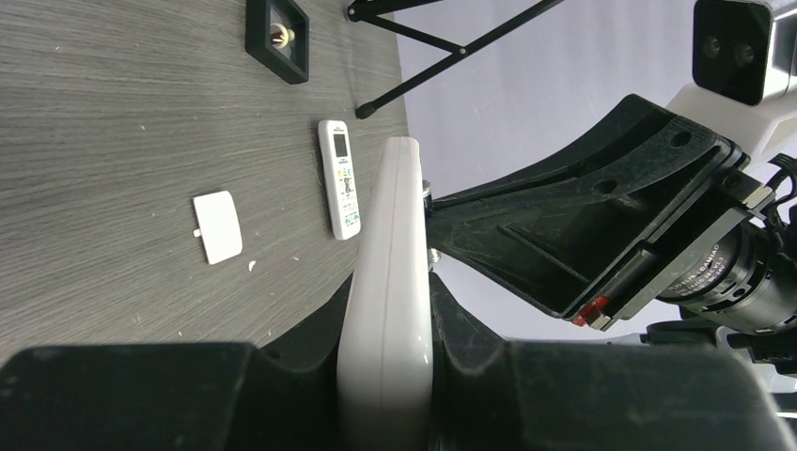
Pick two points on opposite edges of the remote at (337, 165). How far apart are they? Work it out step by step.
Real size ≈ 13.0 cm
Opposite edges: (331, 120), (347, 237)
Size in pixels = √((347 - 331)² + (237 - 120)²) = 118 px
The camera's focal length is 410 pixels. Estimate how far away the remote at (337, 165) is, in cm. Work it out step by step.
Depth = focal length · real size / size in pixels = 410 · 13.0 / 118 = 45.2 cm
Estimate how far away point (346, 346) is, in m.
0.074
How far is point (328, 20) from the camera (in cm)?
48.7
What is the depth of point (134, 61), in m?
0.242
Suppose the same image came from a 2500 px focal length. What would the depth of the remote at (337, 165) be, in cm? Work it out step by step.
Depth = focal length · real size / size in pixels = 2500 · 13.0 / 118 = 275.4 cm
